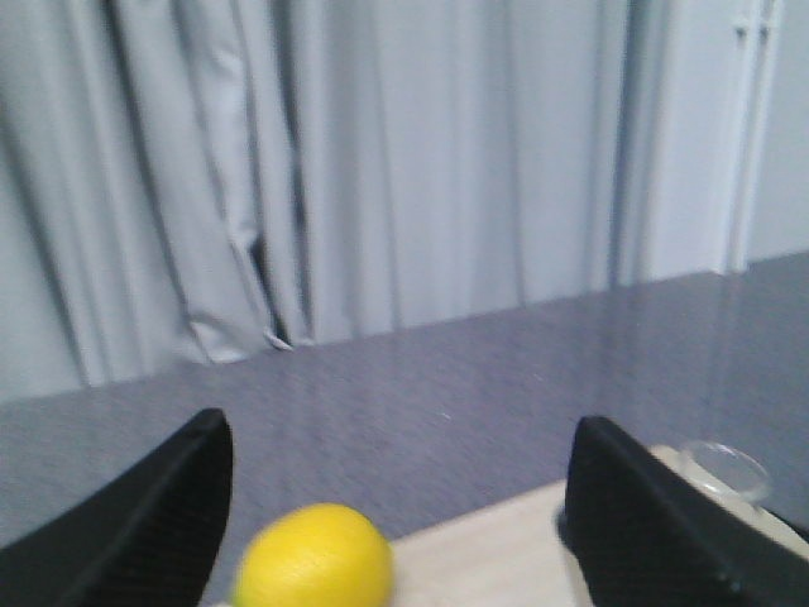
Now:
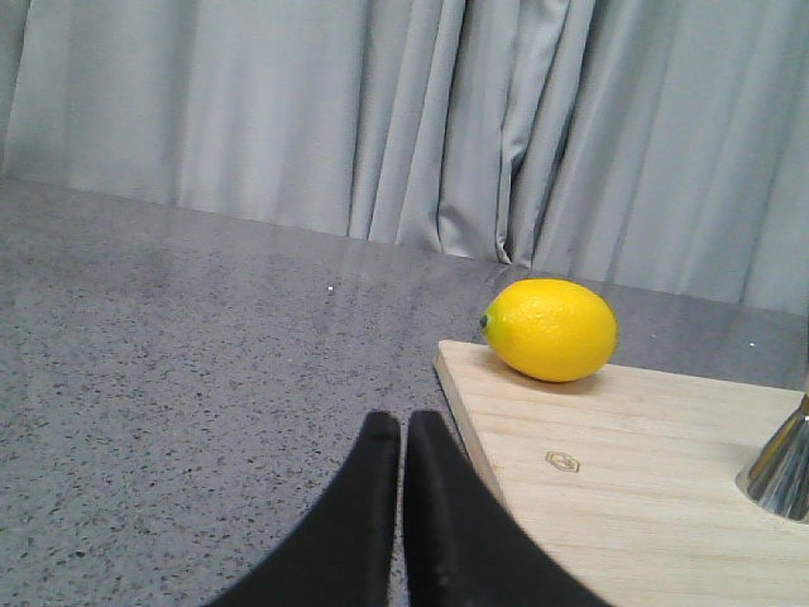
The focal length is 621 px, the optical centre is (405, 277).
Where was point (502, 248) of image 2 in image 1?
[274, 336]
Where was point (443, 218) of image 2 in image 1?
[195, 323]
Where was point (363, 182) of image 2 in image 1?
[76, 320]
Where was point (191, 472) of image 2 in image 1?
out of view
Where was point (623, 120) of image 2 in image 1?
[358, 163]
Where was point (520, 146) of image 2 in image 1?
[250, 229]
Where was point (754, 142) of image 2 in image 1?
[489, 151]
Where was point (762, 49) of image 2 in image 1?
[472, 59]
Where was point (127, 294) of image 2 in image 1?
out of view
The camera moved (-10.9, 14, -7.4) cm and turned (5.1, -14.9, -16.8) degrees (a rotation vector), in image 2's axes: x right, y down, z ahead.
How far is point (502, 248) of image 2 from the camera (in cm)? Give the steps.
Match in image 1: (274, 336)
Lens distortion: small
With the camera's turn undone = (274, 336) rotated by (-5.1, 14.9, 16.8) degrees = (415, 373)
Disparity in y = 373 - 248 = 125 px
Pixels from centre = 373 - 277 = 96 px
Depth = (focal length * move down - pixels from centre * move ahead) / disparity = (621 * 14 - 96 * (-7.4)) / 125 = (8694 - (-710.4)) / 125 = 9404.4 / 125 = 75.2 cm
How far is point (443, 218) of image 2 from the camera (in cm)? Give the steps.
Match in image 1: (195, 323)
Lens distortion: small
With the camera's turn undone = (195, 323) rotated by (-5.1, 14.9, 16.8) degrees = (349, 338)
Disparity in y = 338 - 218 = 120 px
Pixels from centre = 338 - 277 = 61 px
Depth = (focal length * move down - pixels from centre * move ahead) / disparity = (621 * 14 - 61 * (-7.4)) / 120 = (8694 - (-451.4)) / 120 = 9145.4 / 120 = 76.2 cm
